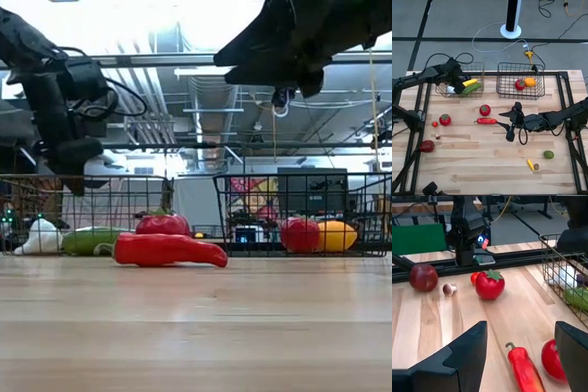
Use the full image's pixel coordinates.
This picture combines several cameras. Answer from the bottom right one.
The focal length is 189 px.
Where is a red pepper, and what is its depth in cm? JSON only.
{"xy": [526, 373], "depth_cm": 26.8}
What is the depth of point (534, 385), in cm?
25.6
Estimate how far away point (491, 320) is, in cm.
40.3
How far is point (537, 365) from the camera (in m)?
0.318
